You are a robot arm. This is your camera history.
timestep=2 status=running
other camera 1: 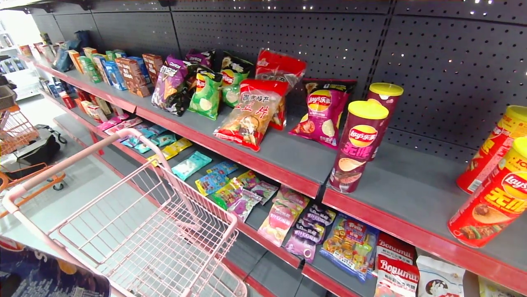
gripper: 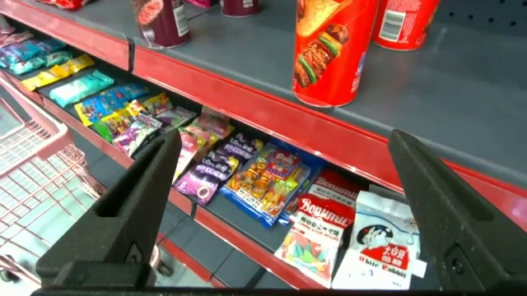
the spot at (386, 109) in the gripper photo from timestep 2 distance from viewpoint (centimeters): 25.6
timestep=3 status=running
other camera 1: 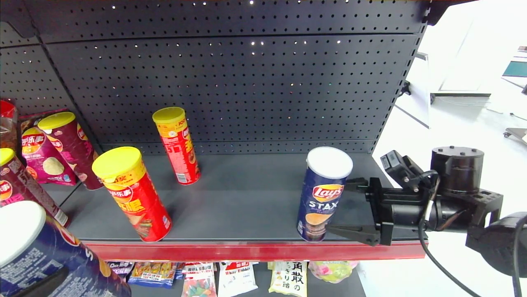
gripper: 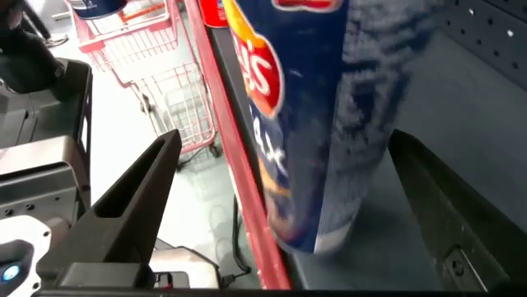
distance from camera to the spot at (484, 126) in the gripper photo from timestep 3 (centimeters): 26.6
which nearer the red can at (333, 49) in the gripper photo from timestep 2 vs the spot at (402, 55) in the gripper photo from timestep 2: red can at (333, 49) in the gripper photo from timestep 2
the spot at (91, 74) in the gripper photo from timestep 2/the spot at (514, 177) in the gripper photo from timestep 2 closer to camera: spot at (514, 177) in the gripper photo from timestep 2
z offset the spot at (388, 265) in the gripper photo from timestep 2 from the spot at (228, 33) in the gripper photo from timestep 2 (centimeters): 13.8
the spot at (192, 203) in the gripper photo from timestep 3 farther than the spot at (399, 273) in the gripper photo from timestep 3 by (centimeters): 110.7
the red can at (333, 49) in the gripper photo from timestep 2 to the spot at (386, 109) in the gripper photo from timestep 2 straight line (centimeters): 8.6
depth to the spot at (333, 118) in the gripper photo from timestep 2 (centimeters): 24.7
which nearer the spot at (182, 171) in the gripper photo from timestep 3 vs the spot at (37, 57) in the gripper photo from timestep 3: spot at (37, 57) in the gripper photo from timestep 3
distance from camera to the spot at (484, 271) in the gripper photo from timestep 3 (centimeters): 6.9
